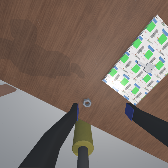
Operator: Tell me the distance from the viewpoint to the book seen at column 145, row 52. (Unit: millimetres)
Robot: Roughly 209 millimetres.
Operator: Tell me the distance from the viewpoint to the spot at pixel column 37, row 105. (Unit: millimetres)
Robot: Roughly 1126 millimetres.
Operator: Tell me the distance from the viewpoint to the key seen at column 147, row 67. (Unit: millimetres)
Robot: Roughly 216 millimetres.
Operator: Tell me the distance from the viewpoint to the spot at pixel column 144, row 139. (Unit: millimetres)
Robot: Roughly 302 millimetres.
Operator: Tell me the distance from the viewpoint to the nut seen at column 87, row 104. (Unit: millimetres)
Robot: Roughly 249 millimetres.
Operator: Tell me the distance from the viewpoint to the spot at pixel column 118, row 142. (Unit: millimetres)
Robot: Roughly 1352 millimetres.
